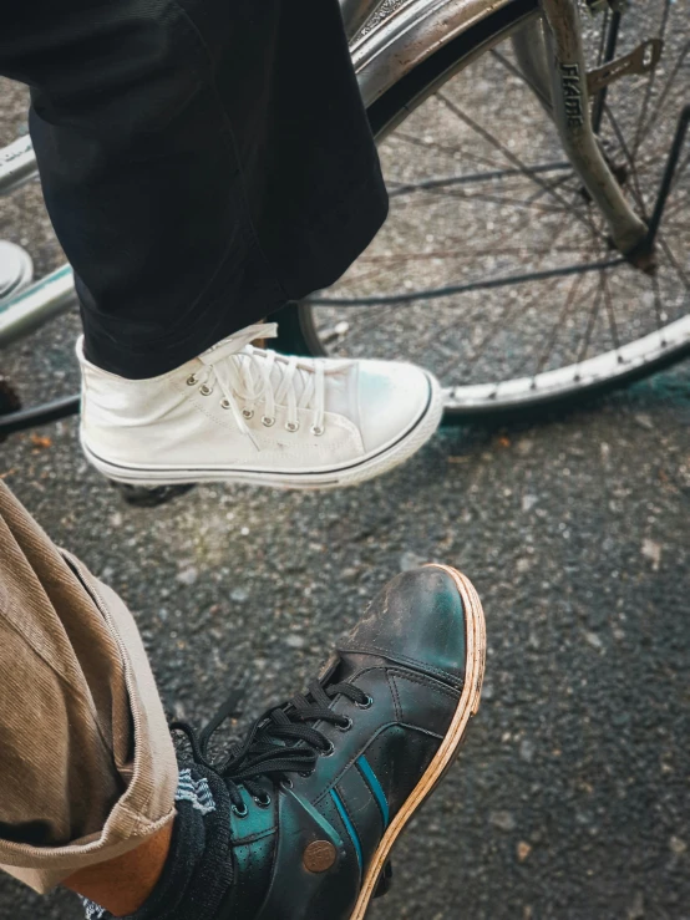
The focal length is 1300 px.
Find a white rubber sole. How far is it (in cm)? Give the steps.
Pixel: (288, 477)
Edges: (103, 474), (432, 435)
Apparent size = √((432 - 103)² + (474 - 435)²) = 331 px
Physical size ≈ 24.3 cm
Depth = focal length × physical size / apparent size = 1300 × 24.3 / 331 = 95.4 cm
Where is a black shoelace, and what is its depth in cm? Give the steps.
Pixel: (273, 741)
Edges: (208, 768), (370, 699)
Apparent size = √((370 - 208)² + (768 - 699)²) = 176 px
Physical size ≈ 11.7 cm
Depth = focal length × physical size / apparent size = 1300 × 11.7 / 176 = 86.4 cm
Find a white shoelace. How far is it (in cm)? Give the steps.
Pixel: (262, 381)
Edges: (199, 356), (324, 405)
Apparent size = √((324 - 199)² + (405 - 356)²) = 134 px
Physical size ≈ 9.6 cm
Depth = focal length × physical size / apparent size = 1300 × 9.6 / 134 = 93.1 cm
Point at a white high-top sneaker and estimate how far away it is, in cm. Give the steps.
Pixel: (257, 418)
Edges: (82, 423), (441, 411)
Apparent size = √((441 - 82)² + (423 - 411)²) = 359 px
Physical size ≈ 26.0 cm
Depth = focal length × physical size / apparent size = 1300 × 26.0 / 359 = 94.2 cm
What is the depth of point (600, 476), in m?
1.134
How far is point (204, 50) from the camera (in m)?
0.725
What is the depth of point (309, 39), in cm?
76.5
